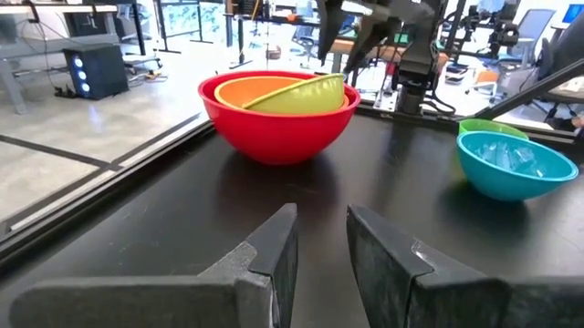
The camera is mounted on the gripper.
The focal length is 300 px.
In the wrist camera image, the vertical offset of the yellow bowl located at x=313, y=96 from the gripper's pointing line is 0.7 cm up.
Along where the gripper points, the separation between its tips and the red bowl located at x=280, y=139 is 29.2 cm.
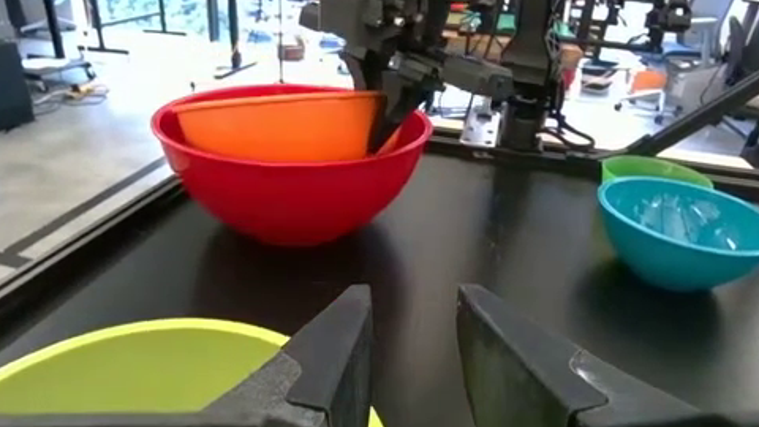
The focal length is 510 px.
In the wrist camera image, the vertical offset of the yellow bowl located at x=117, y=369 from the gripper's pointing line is 10.9 cm down.
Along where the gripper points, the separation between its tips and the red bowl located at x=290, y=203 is 28.2 cm.
